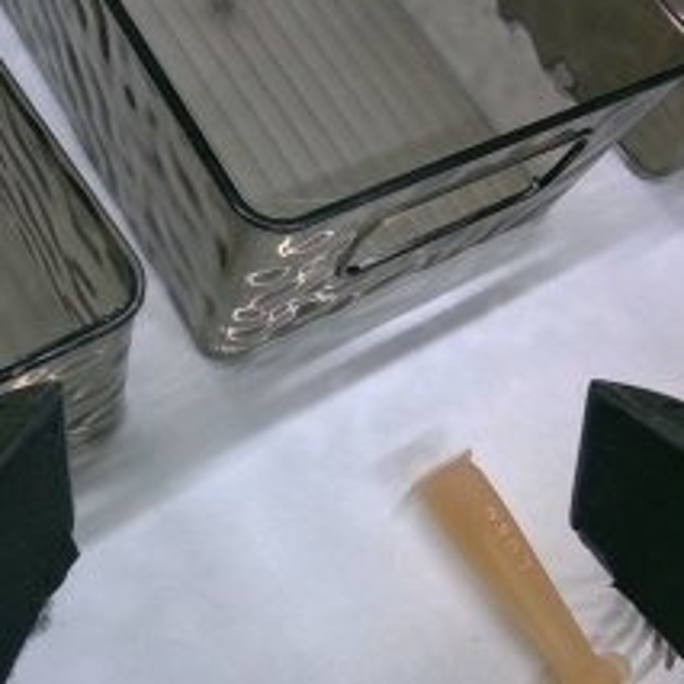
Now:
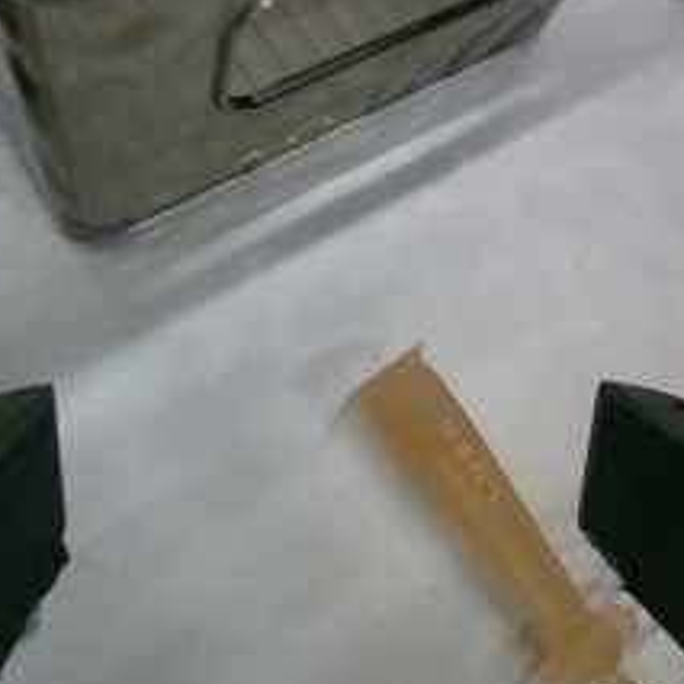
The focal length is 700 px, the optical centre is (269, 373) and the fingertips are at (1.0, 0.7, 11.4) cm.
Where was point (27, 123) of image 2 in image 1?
[205, 279]
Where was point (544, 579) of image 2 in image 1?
[561, 631]
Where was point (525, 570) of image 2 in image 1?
[548, 622]
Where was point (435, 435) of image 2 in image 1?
[481, 517]
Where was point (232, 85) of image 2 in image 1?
[352, 261]
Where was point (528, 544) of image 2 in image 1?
[550, 603]
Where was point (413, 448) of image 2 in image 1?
[463, 527]
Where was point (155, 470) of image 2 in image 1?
[267, 536]
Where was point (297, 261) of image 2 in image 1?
[372, 379]
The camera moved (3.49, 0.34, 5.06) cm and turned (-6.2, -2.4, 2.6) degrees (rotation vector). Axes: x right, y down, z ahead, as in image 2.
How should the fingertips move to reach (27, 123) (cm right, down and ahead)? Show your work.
Match in image 1: (205, 279)
Lens distortion: small
Corrected for the turn = (205, 279) rotated by (6.2, 2.4, -2.6) degrees = (227, 203)
Parallax in x = 227 - 27 = 200 px
Pixels from centre = 227 - 269 = -42 px
Depth = (focal length * move right - pixels from centre * move ahead) / parallax = (700 * 3.49 - (-42) * 5.06) / 200 = (2443 - (-212.52)) / 200 = 2655.52 / 200 = 13.3 cm
Right of the camera = (x - centre x) * depth / focal length = (27 - 269) * 13.3 / 700 = -4.6 cm
Down from the camera = (y - centre y) * depth / focal length = (123 - 373) * 13.3 / 700 = -4.8 cm
Offset = (right, down, depth) - fingertips = (-4.6, -4.8, 13.3) - (1.0, 0.7, 11.4) = (-5.6, -5.5, 1.9) cm
Would the fingertips close on that exact spot? no
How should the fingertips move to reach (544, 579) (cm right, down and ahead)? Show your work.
Match in image 1: (561, 631)
Lens distortion: small
Corrected for the turn = (561, 631) rotated by (6.2, 2.4, -2.6) degrees = (596, 538)
Parallax in x = 596 - 544 = 52 px
Pixels from centre = 596 - 269 = 327 px
Depth = (focal length * move right - pixels from centre * move ahead) / parallax = (700 * 3.49 - 327 * 5.06) / 52 = (2443 - 1654.62) / 52 = 788.38 / 52 = 15.2 cm
Right of the camera = (x - centre x) * depth / focal length = (544 - 269) * 15.2 / 700 = 6.0 cm
Down from the camera = (y - centre y) * depth / focal length = (579 - 373) * 15.2 / 700 = 4.5 cm
Offset = (right, down, depth) - fingertips = (6.0, 4.5, 15.2) - (1.0, 0.7, 11.4) = (5.0, 3.8, 3.8) cm
Would the fingertips close on that exact spot? no
